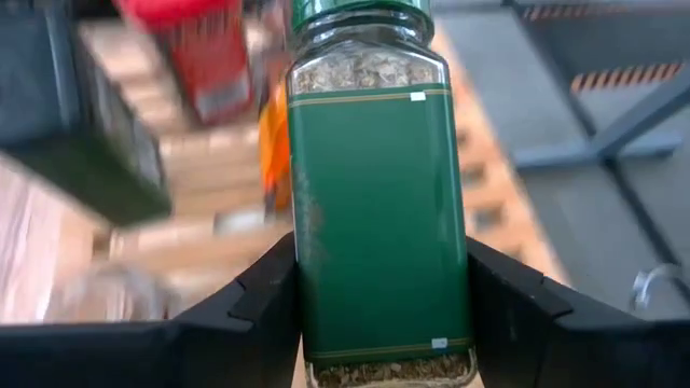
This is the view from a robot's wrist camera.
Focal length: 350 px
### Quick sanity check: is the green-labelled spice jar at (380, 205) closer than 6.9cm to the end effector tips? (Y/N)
Y

